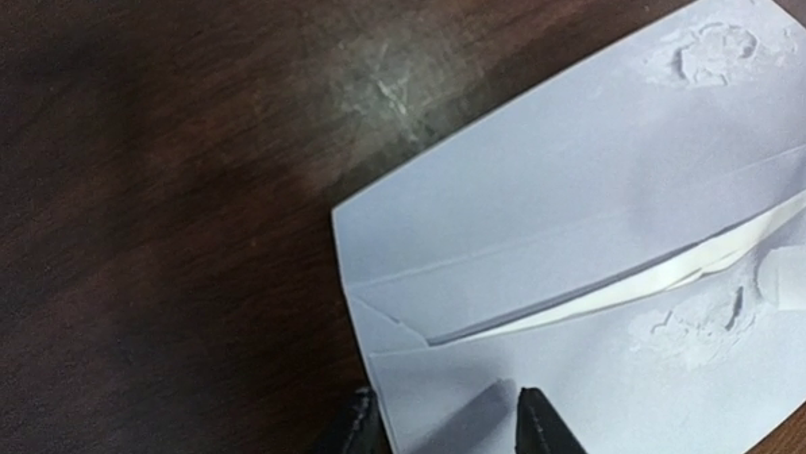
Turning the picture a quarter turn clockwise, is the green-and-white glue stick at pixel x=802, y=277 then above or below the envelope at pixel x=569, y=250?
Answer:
below
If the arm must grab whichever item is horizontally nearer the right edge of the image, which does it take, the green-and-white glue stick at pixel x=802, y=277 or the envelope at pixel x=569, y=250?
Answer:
the green-and-white glue stick
